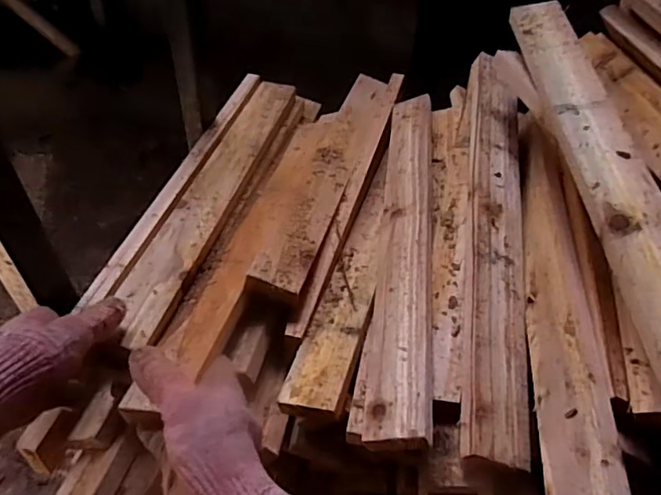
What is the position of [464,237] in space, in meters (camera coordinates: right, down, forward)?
(0.138, -0.010, 0.556)

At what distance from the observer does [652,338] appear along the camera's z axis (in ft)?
1.187

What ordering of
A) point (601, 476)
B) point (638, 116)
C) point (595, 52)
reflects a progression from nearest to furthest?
point (601, 476) < point (638, 116) < point (595, 52)

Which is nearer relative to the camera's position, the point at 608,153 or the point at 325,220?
the point at 608,153

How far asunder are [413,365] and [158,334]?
219 millimetres

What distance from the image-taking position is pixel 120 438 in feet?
1.580

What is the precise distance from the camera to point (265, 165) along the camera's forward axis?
0.689 meters

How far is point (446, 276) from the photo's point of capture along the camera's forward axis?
1.746ft

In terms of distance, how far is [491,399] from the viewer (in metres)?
0.434

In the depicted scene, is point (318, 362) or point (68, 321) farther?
point (318, 362)

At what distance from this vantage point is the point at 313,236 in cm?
56.5

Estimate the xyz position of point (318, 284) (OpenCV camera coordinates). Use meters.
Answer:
(-0.012, 0.037, 0.545)

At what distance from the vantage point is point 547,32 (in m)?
0.585

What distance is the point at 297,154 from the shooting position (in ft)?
2.341

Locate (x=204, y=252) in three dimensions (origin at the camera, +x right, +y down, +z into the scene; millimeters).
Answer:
(-127, 5, 544)

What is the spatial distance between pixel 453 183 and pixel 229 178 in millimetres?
259

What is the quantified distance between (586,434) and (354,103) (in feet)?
1.891

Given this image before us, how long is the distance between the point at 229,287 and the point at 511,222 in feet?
0.941

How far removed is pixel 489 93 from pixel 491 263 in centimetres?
25.5

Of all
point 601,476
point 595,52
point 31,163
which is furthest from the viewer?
point 31,163

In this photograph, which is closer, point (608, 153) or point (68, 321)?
point (68, 321)

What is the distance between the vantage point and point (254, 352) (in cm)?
49.6

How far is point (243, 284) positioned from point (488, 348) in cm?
22.7
